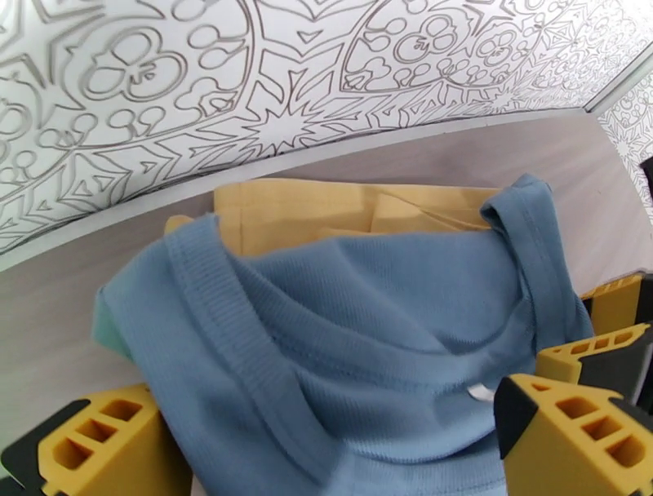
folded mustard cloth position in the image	(326, 211)
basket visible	no
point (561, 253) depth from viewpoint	6.9 inches
